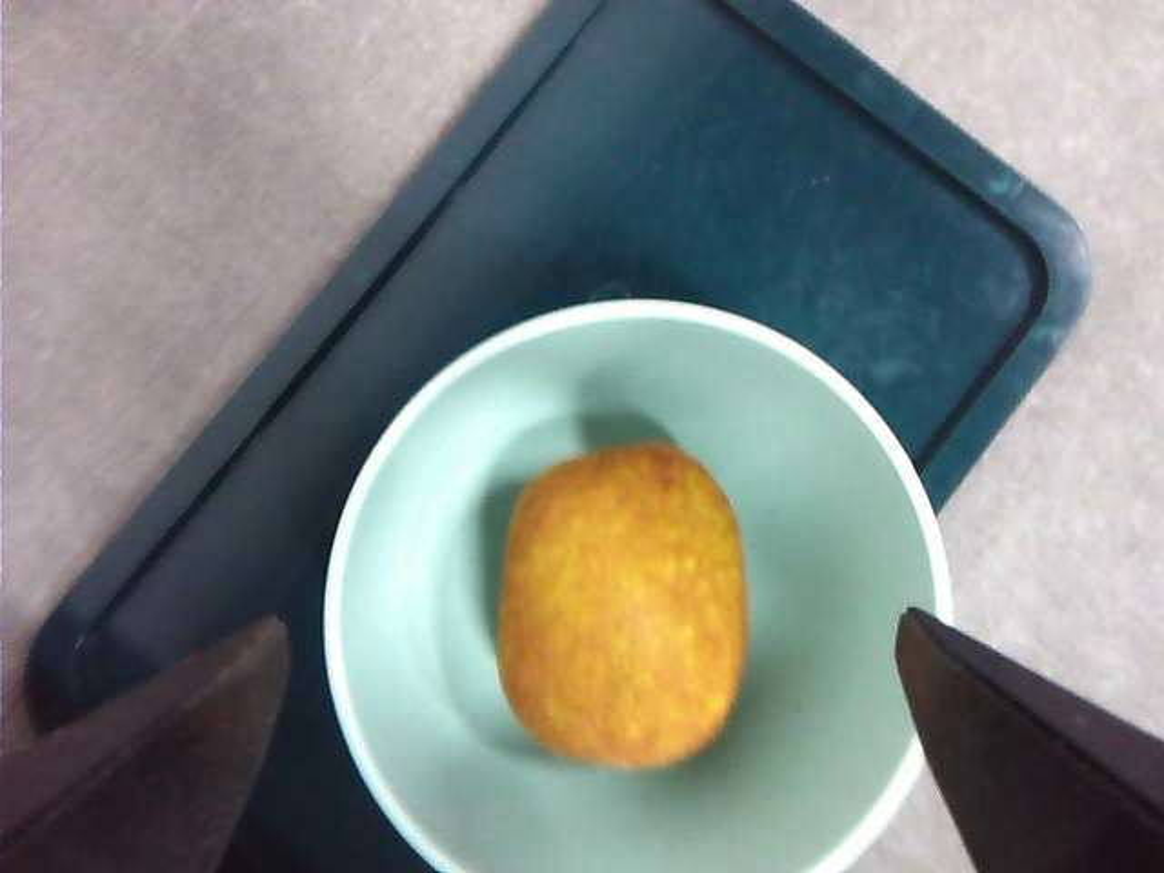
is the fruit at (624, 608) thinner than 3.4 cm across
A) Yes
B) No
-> B) No
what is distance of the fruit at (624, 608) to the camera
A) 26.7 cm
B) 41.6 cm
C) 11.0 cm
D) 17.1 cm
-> D) 17.1 cm
